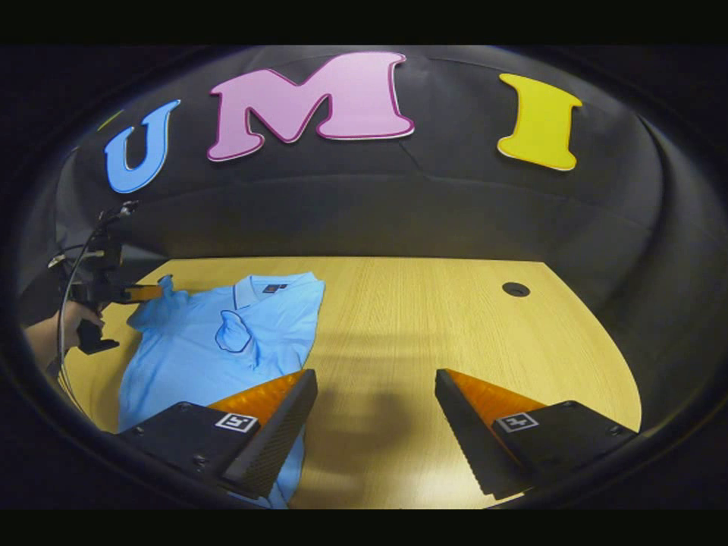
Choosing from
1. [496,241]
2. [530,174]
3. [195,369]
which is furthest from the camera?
[496,241]

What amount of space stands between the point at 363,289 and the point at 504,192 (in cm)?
36.5

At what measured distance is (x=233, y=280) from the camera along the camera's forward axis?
0.492 metres

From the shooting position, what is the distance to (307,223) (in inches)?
19.66

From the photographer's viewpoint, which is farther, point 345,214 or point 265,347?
point 345,214

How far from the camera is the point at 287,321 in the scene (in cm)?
34.6

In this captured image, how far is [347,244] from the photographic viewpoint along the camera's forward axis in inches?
21.24

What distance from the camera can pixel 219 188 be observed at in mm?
411

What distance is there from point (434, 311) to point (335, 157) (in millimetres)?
354

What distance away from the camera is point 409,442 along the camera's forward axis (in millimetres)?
163

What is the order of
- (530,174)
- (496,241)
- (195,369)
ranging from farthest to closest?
(496,241) > (530,174) > (195,369)

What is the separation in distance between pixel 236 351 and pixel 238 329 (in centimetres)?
4.6

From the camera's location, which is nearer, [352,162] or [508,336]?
[508,336]

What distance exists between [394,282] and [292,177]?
0.316 meters

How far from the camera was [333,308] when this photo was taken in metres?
0.379

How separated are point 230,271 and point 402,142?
1.729 feet

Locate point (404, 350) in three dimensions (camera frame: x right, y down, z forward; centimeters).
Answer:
(5.3, 11.6, 28.5)

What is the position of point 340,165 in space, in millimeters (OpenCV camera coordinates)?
(-45, -227, 379)

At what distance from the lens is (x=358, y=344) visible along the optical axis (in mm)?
301

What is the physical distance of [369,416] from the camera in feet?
0.651

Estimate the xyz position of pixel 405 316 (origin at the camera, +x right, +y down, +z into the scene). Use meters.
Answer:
(0.064, 0.076, 0.349)

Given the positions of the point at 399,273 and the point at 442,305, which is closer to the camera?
the point at 442,305

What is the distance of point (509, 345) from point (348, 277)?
331mm
